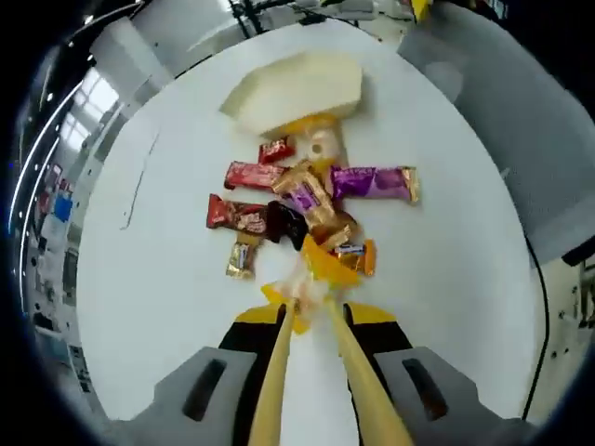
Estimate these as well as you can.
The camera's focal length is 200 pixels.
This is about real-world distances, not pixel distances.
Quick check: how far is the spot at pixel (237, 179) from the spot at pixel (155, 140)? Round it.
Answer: 36 cm
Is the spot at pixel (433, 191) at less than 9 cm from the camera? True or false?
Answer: false
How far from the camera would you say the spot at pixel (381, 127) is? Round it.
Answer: 20 cm
